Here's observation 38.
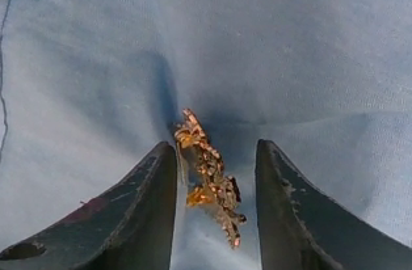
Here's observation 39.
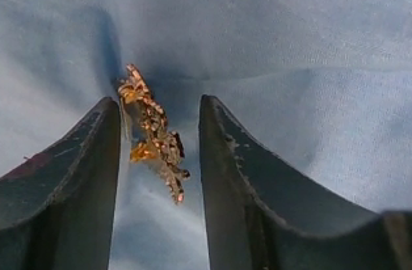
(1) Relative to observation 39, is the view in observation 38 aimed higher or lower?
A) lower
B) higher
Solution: B) higher
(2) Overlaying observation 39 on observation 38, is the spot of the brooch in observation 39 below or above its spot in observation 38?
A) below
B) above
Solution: B) above
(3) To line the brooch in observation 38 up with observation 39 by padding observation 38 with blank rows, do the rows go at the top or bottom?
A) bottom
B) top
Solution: A) bottom
